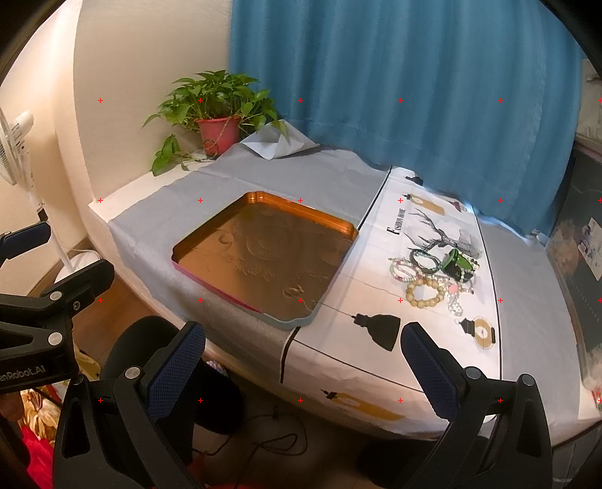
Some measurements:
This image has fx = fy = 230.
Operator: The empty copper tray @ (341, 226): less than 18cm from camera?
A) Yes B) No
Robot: B
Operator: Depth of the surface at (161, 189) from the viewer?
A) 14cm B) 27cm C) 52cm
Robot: C
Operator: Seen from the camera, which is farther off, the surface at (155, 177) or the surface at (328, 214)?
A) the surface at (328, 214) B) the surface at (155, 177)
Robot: B
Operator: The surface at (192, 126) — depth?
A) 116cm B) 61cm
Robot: B
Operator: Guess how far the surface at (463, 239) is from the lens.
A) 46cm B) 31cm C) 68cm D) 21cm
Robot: A
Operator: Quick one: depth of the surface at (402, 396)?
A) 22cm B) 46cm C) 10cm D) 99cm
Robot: A
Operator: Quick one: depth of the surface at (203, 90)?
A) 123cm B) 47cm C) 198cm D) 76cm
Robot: B
